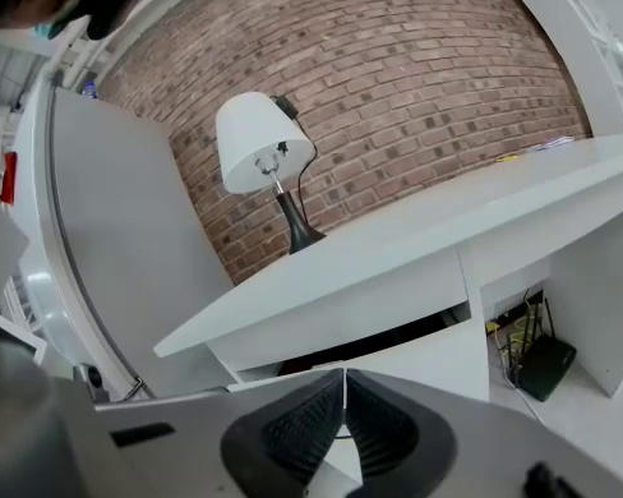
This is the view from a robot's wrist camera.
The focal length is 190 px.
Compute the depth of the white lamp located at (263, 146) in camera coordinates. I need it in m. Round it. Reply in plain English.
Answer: The camera sees the white lamp located at (263, 146) at a depth of 0.34 meters.
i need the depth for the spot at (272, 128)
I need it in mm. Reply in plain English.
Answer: Measured from the camera, the spot at (272, 128) is 354 millimeters away.
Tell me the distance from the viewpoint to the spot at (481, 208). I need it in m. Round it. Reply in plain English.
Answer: In this image, the depth of the spot at (481, 208) is roughly 0.07 meters.
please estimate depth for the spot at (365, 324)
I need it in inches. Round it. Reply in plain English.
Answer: In camera coordinates, the spot at (365, 324) has a depth of 7 inches.
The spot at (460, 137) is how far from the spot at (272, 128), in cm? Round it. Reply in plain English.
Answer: The spot at (272, 128) and the spot at (460, 137) are 73 centimeters apart.
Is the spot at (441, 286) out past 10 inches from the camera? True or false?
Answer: False
